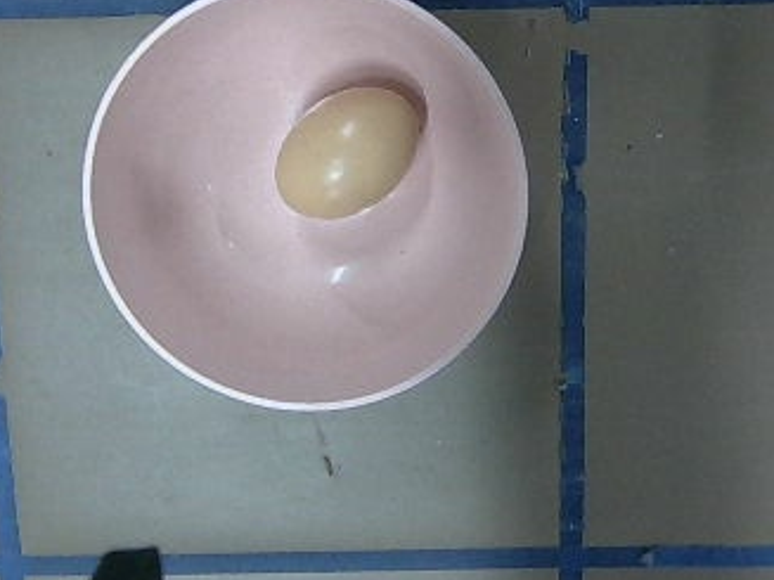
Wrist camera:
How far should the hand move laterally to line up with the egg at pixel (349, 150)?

34 mm to the left

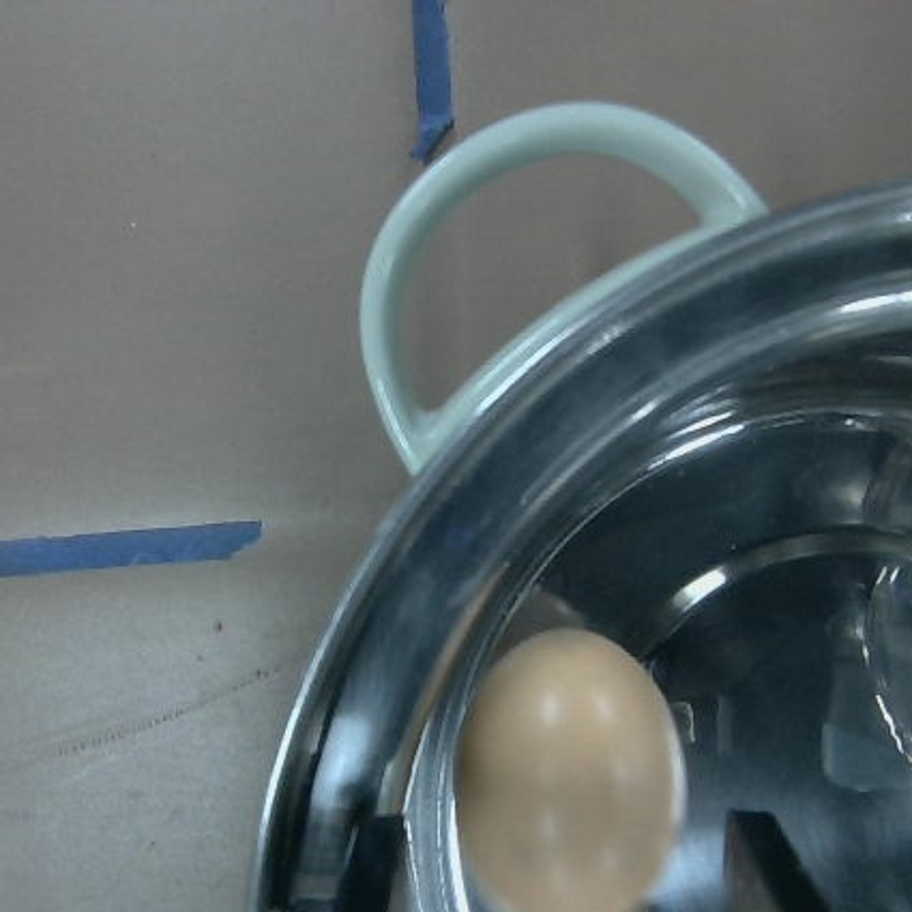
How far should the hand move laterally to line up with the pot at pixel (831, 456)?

65 mm to the right

